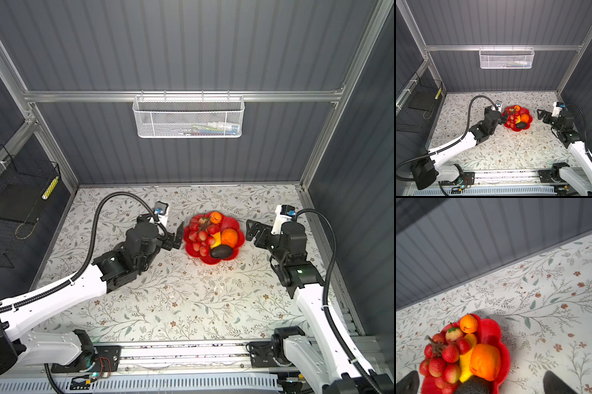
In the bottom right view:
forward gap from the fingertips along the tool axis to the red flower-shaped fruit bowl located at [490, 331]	22 cm
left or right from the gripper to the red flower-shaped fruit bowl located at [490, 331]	Right
